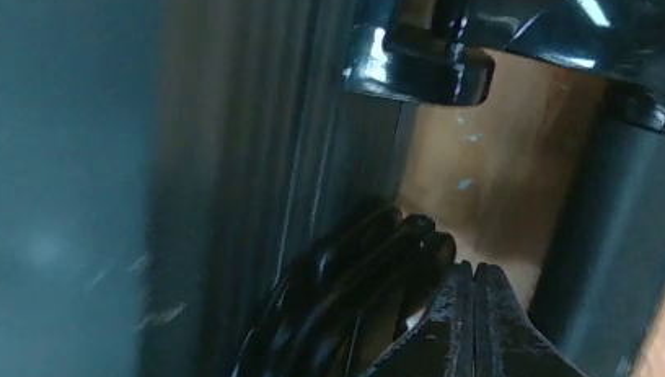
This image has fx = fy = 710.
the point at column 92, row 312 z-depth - 7.3 cm
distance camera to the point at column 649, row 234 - 11.5 cm
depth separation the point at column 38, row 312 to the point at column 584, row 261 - 4.7 cm
